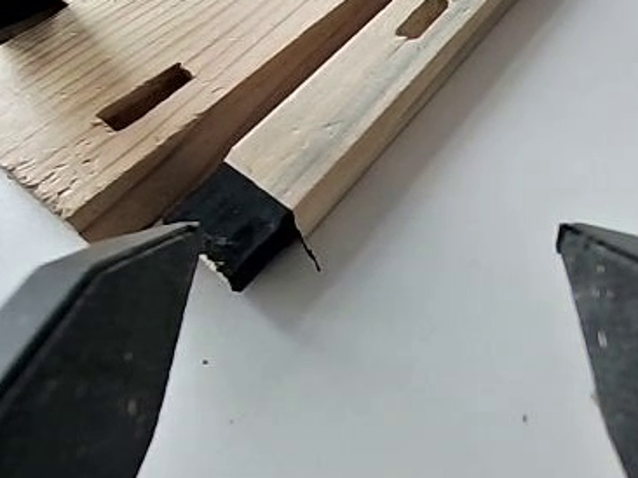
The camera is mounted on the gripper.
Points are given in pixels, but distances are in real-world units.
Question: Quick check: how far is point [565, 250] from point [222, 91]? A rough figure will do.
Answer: 130 millimetres

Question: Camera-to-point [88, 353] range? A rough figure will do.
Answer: 71 millimetres

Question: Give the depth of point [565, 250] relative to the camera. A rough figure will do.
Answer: 95 millimetres

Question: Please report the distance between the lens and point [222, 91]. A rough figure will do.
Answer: 184 millimetres

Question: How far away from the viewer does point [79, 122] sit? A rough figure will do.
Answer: 191 millimetres

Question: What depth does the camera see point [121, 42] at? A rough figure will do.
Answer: 215 millimetres

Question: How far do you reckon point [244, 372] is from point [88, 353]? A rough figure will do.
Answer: 88 millimetres

